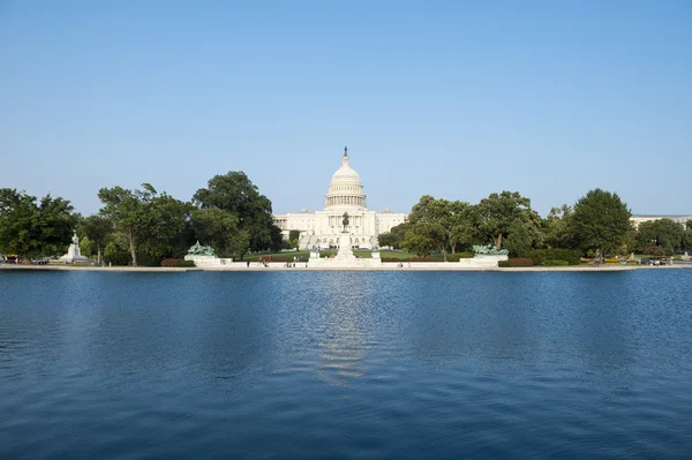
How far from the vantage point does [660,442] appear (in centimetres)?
1221

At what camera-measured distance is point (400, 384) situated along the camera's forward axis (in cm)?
1627

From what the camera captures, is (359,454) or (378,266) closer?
(359,454)

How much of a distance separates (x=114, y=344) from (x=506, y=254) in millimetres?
58223

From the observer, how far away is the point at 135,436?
1252 centimetres

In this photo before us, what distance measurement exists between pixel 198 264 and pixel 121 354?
5313 cm

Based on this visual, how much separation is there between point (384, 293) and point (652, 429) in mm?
28484

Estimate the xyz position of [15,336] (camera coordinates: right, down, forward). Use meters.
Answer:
(-12.85, 4.13, 23.47)

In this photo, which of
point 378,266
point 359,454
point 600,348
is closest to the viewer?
point 359,454

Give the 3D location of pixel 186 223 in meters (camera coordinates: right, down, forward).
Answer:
(-20.96, -0.91, 79.19)

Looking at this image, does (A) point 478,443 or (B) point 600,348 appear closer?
(A) point 478,443

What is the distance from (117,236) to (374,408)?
66.0m

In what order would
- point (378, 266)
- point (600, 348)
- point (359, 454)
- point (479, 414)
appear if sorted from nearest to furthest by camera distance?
point (359, 454)
point (479, 414)
point (600, 348)
point (378, 266)

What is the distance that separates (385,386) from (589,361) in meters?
7.48

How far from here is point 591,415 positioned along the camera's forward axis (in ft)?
45.3

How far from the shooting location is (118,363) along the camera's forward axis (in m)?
18.9

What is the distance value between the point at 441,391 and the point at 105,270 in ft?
199

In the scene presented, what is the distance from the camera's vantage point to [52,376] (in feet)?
57.0

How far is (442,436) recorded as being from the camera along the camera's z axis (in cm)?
1242

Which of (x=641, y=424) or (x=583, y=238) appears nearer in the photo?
(x=641, y=424)

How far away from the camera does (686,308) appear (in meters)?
32.8

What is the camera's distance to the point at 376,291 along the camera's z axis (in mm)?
43000

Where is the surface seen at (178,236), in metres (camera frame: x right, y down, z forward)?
(-21.86, 0.90, 78.62)
